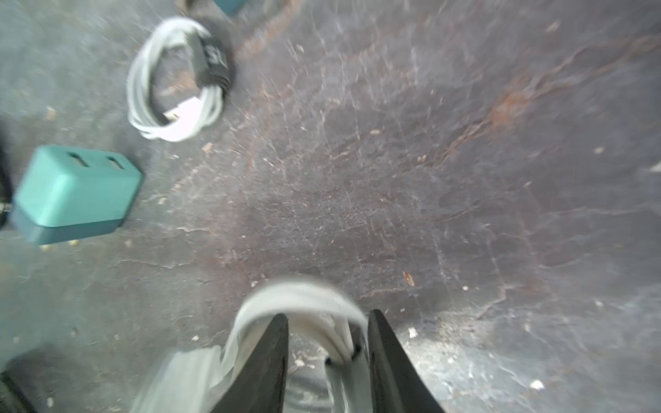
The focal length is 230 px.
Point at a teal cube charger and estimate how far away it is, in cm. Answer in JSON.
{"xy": [74, 195], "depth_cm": 12.1}
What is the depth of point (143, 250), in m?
0.16
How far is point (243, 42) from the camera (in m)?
0.13
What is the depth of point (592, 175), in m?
0.09
